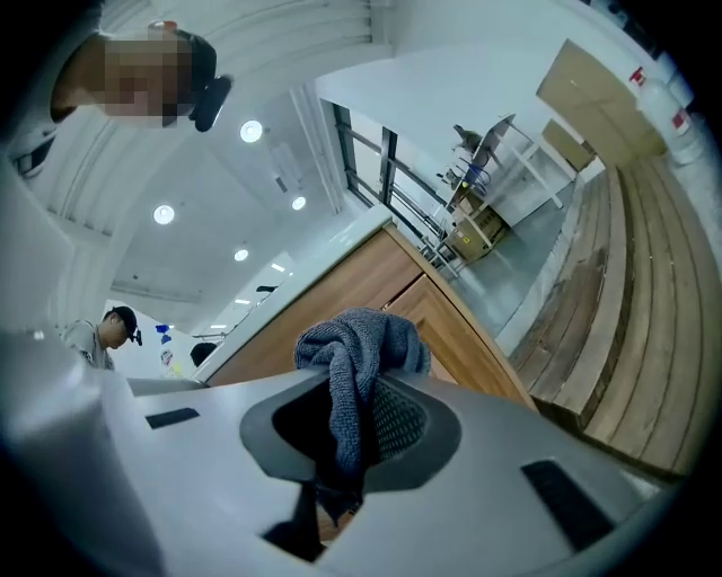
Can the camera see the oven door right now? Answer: No
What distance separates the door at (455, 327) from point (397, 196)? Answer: Just about 4.56 metres.
